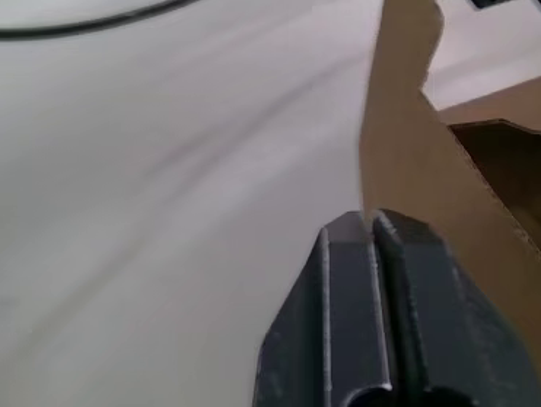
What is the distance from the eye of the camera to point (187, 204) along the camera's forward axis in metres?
0.255

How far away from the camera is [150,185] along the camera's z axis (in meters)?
0.266

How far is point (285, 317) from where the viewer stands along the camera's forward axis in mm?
70

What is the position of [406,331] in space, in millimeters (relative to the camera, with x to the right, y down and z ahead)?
(15, 14, 63)

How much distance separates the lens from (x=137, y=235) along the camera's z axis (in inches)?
9.86

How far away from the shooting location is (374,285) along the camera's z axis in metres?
0.070

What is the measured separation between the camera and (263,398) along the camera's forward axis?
0.202ft

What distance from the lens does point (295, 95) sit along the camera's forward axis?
0.279 metres

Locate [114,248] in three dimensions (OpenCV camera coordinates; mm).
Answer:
(-66, 19, 249)

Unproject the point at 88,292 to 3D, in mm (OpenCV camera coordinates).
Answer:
(-74, 36, 236)

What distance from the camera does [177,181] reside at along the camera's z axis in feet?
0.867

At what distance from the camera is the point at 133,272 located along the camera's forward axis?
238mm
